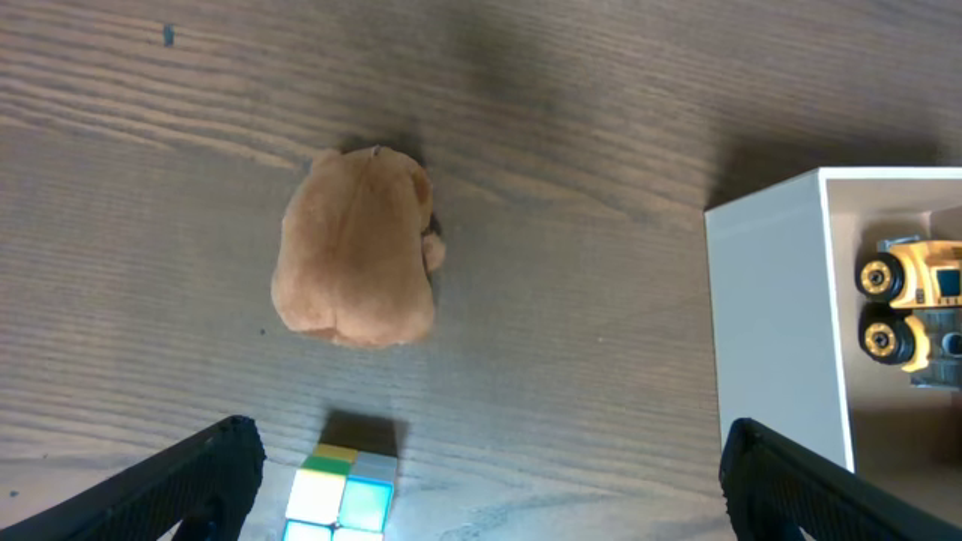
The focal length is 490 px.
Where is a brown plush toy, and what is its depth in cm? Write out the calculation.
Location: (363, 250)
Endpoints: (345, 344), (378, 147)
Size in the image = sqrt((378 - 345)^2 + (344 - 147)^2) = 200 px
True size ≈ 10.3 cm
Depth = focal length * true size / size in the image = 490 * 10.3 / 200 = 25.2 cm
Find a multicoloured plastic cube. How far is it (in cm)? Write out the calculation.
Location: (341, 490)
Endpoints: (292, 489), (388, 508)
Size in the image = sqrt((388 - 292)^2 + (508 - 489)^2) = 98 px
True size ≈ 5.1 cm
Depth = focal length * true size / size in the image = 490 * 5.1 / 98 = 25.5 cm
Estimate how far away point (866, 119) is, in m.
0.368
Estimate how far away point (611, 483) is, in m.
0.319
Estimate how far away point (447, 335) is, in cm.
31.3
